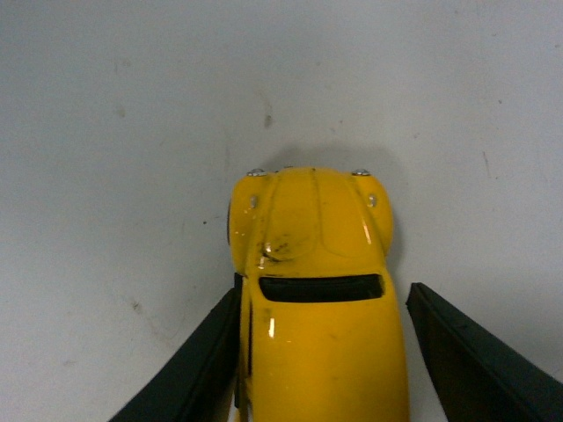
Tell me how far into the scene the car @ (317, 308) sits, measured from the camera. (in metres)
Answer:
0.081
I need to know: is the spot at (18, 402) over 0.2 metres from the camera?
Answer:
no
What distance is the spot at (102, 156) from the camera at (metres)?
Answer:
0.117
